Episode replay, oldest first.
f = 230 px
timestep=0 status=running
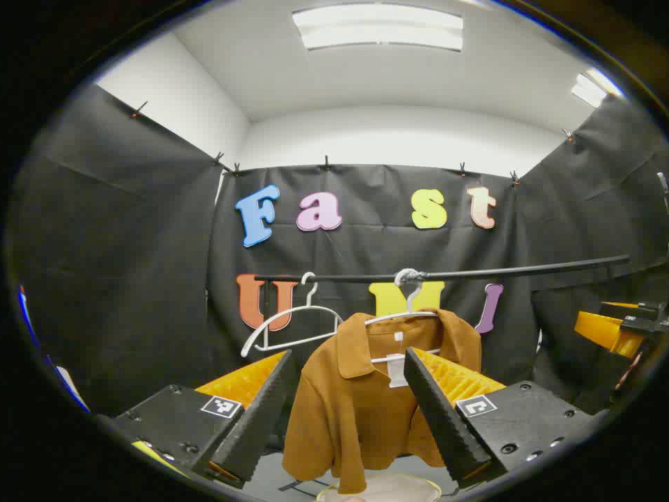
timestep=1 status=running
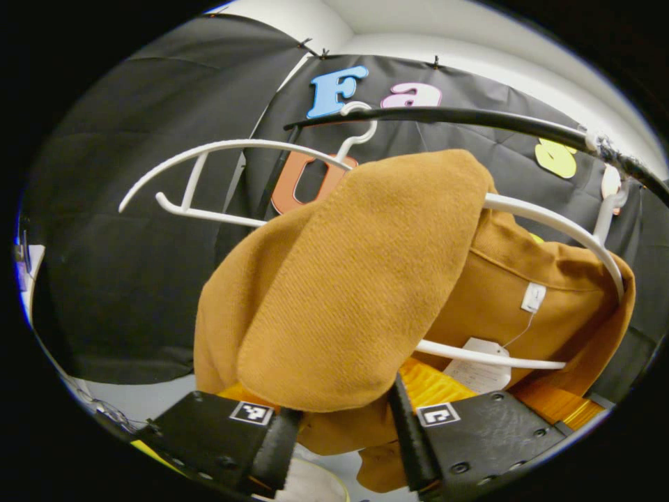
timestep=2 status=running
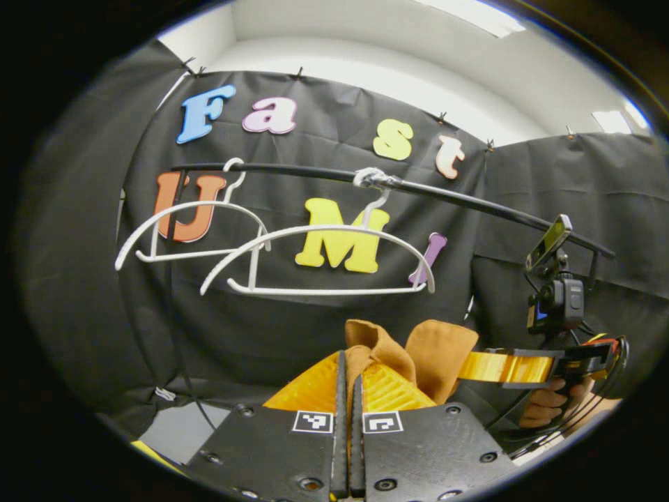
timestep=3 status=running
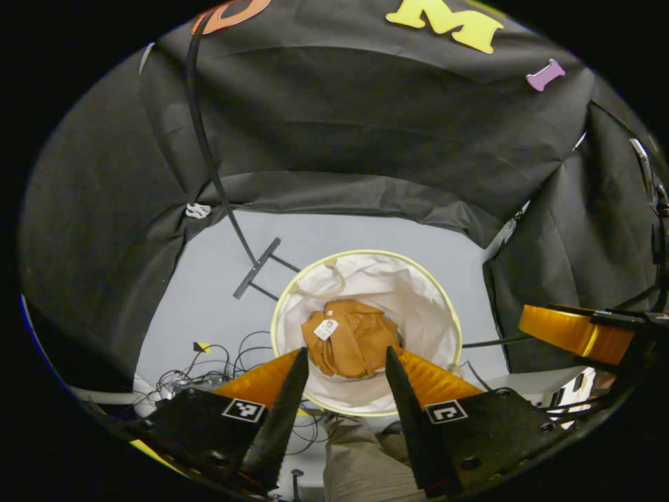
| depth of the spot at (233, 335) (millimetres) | 800 |
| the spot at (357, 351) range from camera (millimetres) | 641 |
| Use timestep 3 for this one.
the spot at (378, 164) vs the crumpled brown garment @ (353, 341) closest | crumpled brown garment @ (353, 341) |
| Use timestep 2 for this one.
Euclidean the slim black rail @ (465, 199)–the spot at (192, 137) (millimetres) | 950 |
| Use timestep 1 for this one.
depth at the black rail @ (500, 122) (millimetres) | 96 |
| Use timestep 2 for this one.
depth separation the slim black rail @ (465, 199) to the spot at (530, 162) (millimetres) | 396 |
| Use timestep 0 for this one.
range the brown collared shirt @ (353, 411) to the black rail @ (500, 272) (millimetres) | 361 |
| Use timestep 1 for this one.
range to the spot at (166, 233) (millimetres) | 673 |
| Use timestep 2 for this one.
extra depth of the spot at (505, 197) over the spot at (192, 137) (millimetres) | 130 |
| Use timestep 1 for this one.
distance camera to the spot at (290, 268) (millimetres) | 64 |
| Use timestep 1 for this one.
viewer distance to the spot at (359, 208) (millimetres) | 65 |
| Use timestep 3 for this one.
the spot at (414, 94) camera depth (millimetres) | 464 |
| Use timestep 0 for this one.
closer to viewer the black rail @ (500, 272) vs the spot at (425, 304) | black rail @ (500, 272) |
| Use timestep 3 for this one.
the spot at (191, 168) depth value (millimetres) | 730 |
